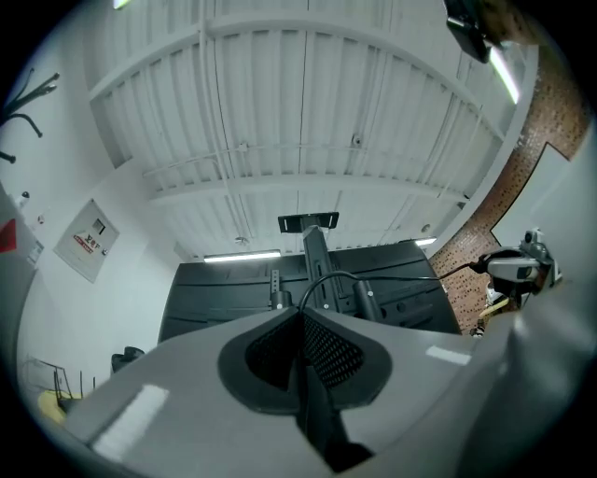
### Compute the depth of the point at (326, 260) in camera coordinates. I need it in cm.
42.5 cm

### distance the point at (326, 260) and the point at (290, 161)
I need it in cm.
135.2 cm

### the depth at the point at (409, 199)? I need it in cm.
193.4 cm

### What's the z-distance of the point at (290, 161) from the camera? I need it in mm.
1414 mm

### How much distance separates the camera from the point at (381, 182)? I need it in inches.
61.4 in

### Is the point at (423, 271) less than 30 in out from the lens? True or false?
true

